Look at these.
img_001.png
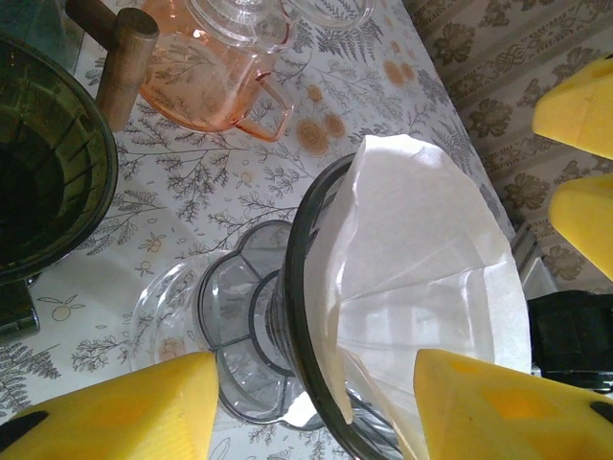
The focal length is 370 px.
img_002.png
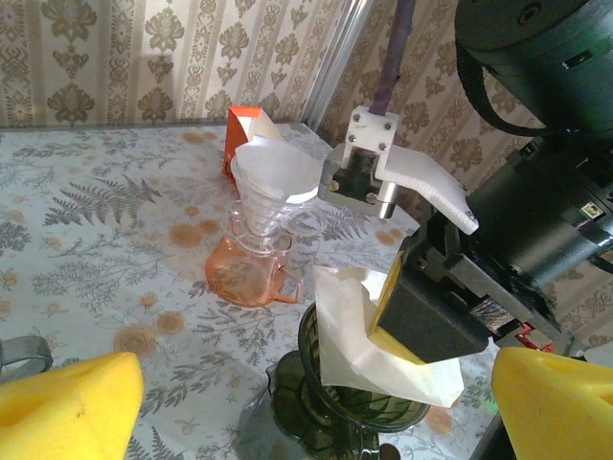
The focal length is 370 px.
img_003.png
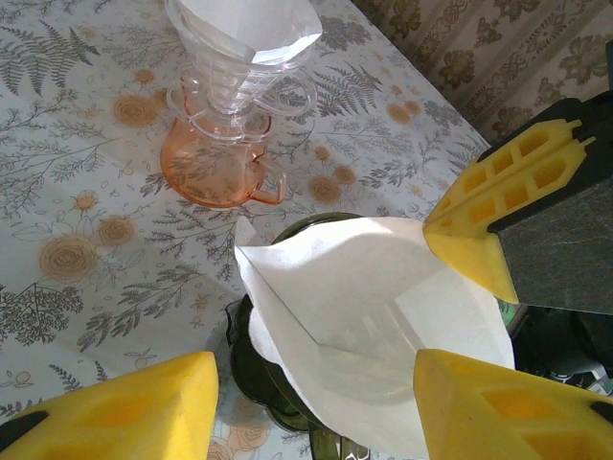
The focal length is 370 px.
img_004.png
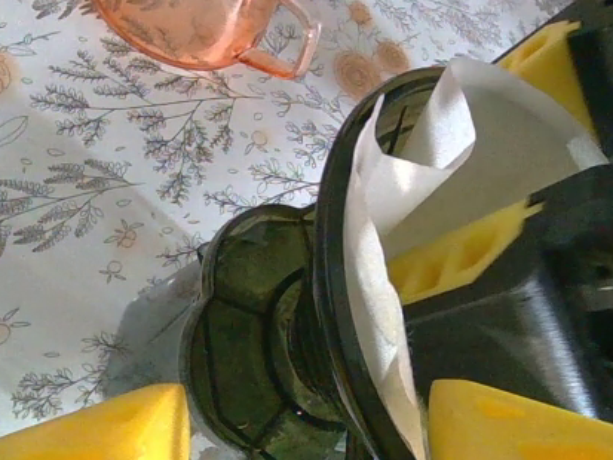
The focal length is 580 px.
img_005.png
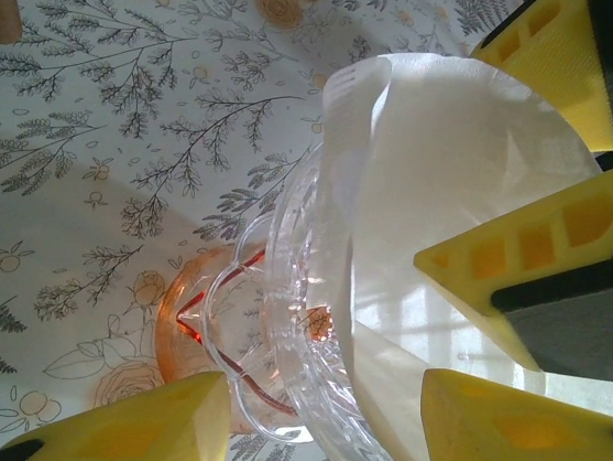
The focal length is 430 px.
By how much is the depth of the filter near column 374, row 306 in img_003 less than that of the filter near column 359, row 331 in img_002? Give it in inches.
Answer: 2.6 inches.
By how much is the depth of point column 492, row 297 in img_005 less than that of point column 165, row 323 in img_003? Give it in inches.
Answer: 8.3 inches.
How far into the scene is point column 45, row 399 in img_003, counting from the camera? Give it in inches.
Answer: About 9.8 inches.
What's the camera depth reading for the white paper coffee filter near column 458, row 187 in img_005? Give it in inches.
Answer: About 4.7 inches.
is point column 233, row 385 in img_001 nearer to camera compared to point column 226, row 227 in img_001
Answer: Yes.
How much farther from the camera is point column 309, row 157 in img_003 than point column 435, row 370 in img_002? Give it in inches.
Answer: 9.2 inches.
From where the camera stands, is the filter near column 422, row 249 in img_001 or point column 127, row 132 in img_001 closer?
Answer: The filter near column 422, row 249 in img_001.
